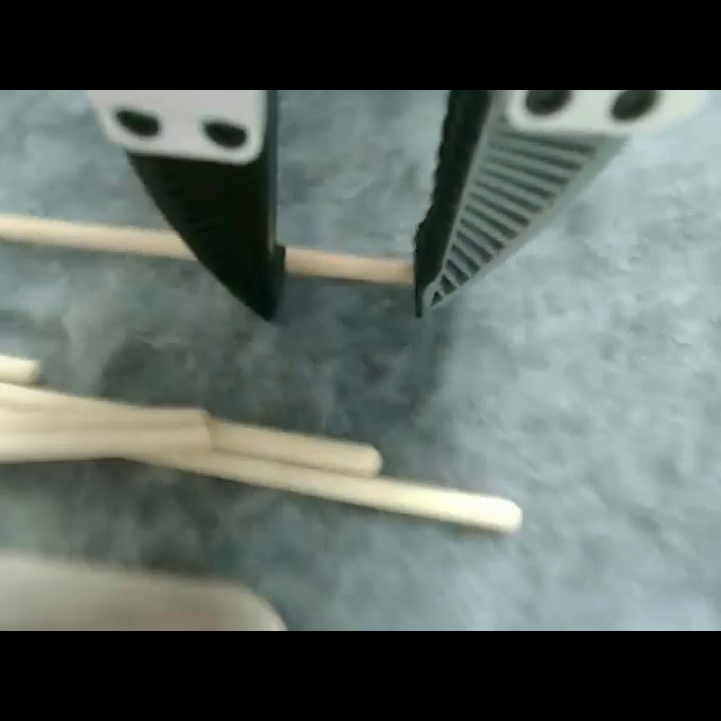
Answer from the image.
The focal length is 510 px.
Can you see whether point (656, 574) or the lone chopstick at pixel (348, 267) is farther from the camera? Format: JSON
{"value": "lone chopstick at pixel (348, 267)"}
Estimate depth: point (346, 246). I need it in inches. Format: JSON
{"value_in": 5.0}
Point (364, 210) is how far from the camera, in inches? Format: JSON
{"value_in": 5.3}
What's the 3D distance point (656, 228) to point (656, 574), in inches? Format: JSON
{"value_in": 3.5}
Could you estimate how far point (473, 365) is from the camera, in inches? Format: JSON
{"value_in": 4.5}
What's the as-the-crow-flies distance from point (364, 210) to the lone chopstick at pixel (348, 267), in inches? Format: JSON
{"value_in": 0.8}
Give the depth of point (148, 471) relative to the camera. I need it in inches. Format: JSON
{"value_in": 4.0}
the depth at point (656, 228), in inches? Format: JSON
{"value_in": 5.3}
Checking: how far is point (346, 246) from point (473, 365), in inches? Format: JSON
{"value_in": 1.7}
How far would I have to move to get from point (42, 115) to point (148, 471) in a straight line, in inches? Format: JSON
{"value_in": 4.6}
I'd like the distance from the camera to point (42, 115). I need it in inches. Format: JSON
{"value_in": 5.8}
